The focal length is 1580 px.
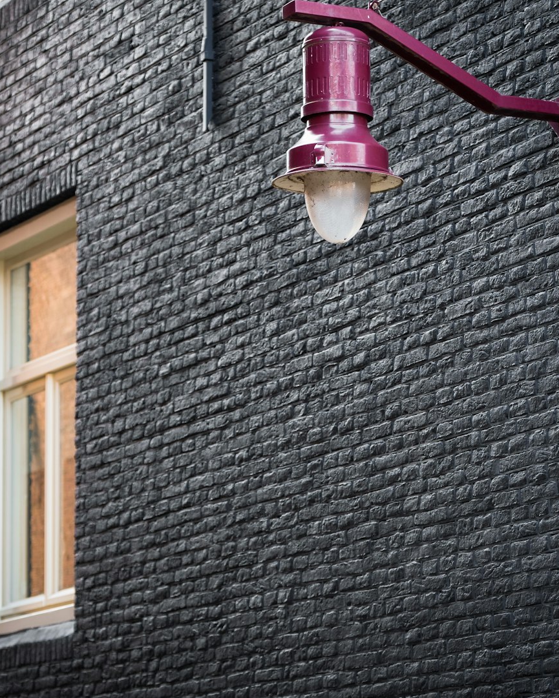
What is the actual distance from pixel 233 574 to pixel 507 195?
2.50 m

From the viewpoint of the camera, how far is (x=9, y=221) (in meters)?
9.91

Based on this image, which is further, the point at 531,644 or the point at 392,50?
the point at 531,644

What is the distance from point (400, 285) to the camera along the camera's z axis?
22.5ft

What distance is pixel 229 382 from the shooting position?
312 inches

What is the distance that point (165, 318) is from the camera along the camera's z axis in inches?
334

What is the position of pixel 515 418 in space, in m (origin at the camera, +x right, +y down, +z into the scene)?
(0.92, 0.27, 6.14)

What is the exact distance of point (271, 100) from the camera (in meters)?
7.84

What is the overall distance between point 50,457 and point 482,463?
4.10 meters

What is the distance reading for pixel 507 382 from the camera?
6207 millimetres

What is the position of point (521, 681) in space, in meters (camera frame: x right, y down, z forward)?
(0.91, 1.25, 5.95)

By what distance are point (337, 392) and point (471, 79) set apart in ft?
7.42

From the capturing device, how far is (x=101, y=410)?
8.91 meters

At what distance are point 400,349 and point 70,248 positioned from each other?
3.53 metres

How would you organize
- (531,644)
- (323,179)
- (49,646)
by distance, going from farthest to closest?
(49,646) > (531,644) > (323,179)

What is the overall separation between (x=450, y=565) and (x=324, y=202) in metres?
2.19

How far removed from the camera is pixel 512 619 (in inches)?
237

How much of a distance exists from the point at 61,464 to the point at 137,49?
2.57m

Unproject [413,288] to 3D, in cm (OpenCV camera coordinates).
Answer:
(57, -26, 677)

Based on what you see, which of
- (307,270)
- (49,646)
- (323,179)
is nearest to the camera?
(323,179)

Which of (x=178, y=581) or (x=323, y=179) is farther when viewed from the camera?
(x=178, y=581)

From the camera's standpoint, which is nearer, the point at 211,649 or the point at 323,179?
the point at 323,179

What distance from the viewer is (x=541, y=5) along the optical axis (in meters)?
6.27
